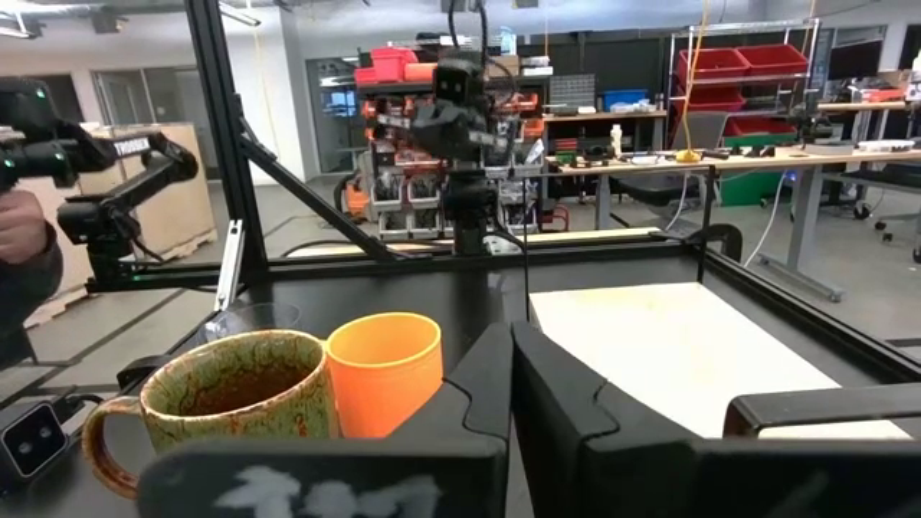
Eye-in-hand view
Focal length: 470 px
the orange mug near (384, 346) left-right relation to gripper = left
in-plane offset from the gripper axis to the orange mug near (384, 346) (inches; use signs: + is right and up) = [-3, -6]
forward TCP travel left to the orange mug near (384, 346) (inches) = 10
